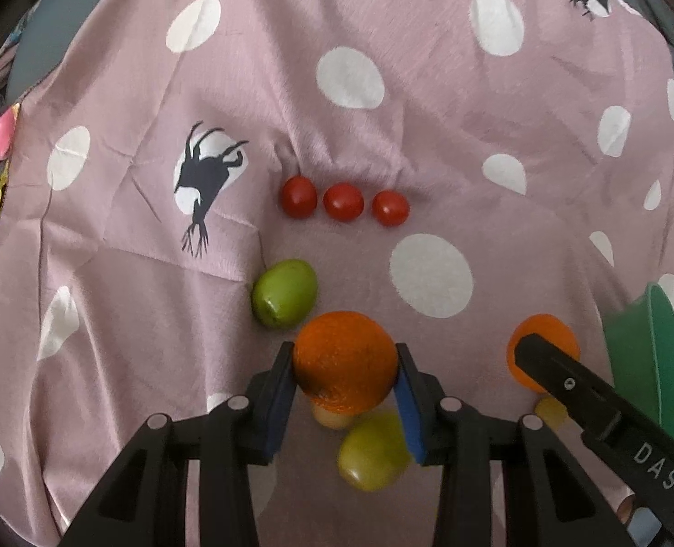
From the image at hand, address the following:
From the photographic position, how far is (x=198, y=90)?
18.7cm

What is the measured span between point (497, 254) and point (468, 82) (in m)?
0.167

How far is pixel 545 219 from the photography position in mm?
217

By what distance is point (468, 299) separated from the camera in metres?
0.189

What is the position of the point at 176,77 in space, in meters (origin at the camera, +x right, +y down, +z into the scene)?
(-0.151, -0.183, 0.181)

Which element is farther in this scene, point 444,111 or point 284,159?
point 444,111

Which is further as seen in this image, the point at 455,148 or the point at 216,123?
the point at 455,148

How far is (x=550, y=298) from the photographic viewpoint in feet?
0.636

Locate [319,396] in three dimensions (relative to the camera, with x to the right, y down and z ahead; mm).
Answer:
(-7, 44, 93)

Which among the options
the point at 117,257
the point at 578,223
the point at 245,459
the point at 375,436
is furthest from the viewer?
the point at 578,223

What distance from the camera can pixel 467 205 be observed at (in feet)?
0.704

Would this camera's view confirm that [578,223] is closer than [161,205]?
No

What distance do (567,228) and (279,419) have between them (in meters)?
0.296

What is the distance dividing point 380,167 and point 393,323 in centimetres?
11.5

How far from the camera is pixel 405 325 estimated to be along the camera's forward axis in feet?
0.564

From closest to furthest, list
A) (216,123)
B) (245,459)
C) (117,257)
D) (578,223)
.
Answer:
1. (245,459)
2. (117,257)
3. (216,123)
4. (578,223)

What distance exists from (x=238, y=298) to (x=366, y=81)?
0.694 feet

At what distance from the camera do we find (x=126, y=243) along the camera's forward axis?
0.546 ft

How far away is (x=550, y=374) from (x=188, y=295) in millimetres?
197

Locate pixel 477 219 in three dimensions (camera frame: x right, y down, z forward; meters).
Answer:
(0.121, -0.047, 0.219)

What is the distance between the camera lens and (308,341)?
0.098 meters

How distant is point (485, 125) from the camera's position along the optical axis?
230 mm
